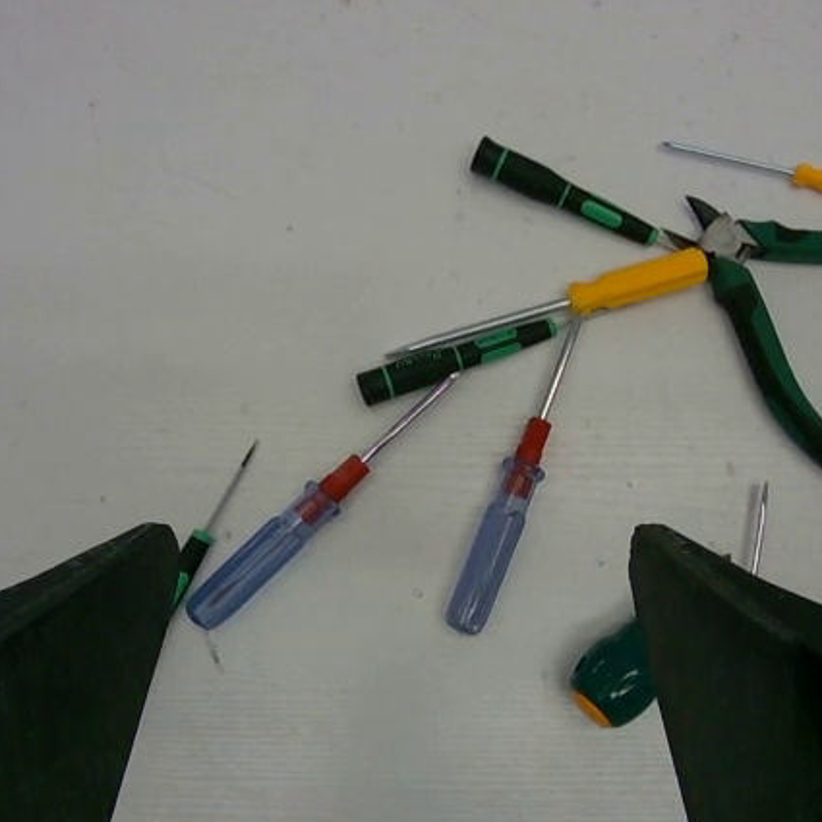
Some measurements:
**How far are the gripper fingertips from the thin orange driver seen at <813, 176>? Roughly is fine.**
13 inches

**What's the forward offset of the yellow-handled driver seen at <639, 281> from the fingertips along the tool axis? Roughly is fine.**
8 inches

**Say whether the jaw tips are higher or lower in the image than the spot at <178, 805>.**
higher

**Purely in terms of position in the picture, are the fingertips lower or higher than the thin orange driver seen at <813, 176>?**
lower

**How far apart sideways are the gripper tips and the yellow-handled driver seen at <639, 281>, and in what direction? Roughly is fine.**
4 inches to the right

